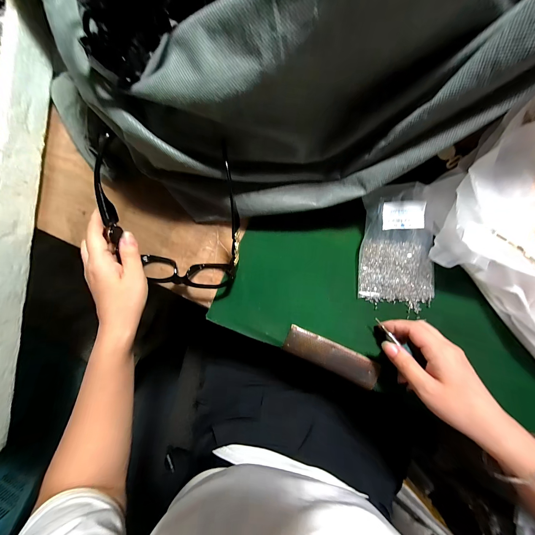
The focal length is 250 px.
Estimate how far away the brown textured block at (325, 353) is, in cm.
31.2
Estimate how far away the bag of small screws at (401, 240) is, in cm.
29.2
